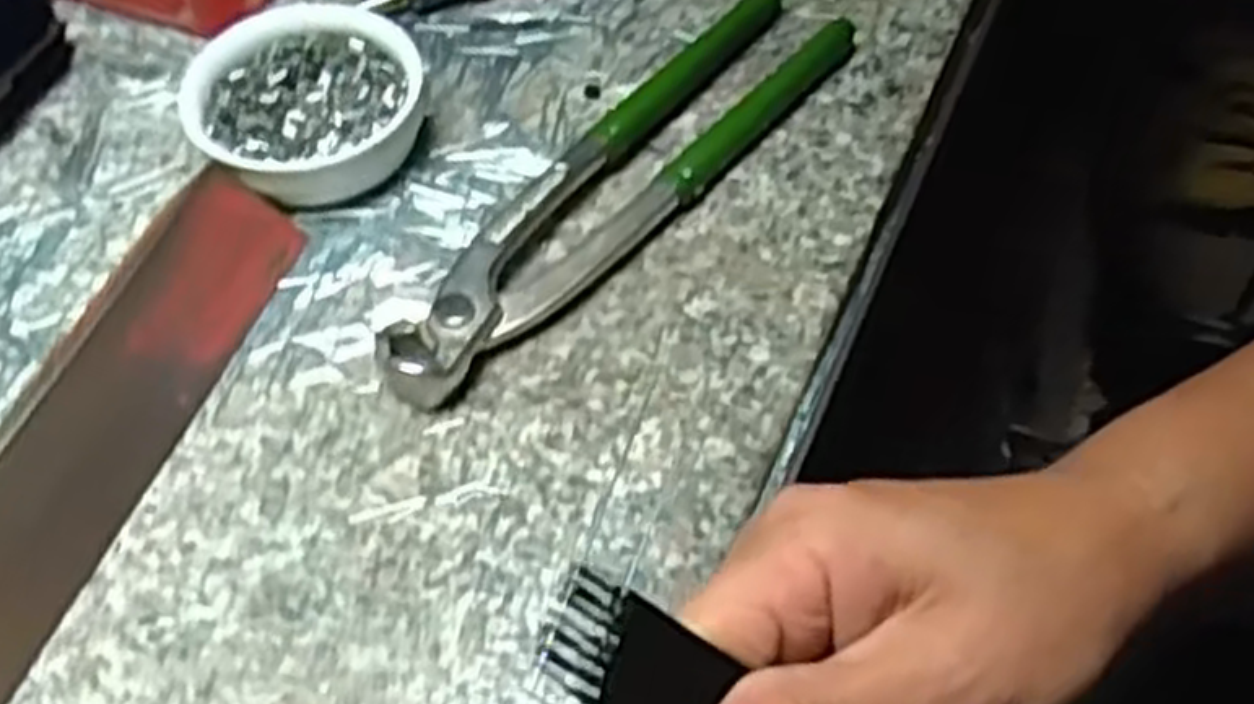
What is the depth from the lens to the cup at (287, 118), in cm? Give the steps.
Opposite edges: (177, 105), (426, 105)
Actual size across the view ≈ 7.8 cm
Size in the image = 426 - 177 = 249 px
Focal length ≈ 1280 px
Depth = focal length · actual size / size in the image = 1280 · 7.8 / 249 = 40.1 cm
